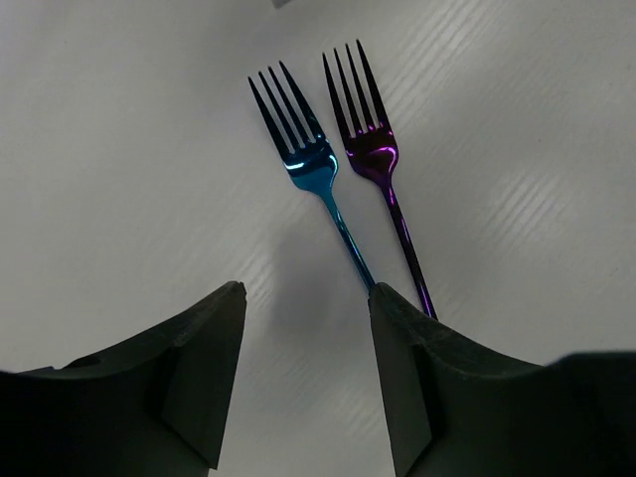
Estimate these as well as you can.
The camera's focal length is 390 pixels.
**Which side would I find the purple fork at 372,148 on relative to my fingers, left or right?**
right

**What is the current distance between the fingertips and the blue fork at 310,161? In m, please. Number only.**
0.067

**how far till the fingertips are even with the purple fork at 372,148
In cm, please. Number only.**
7.0

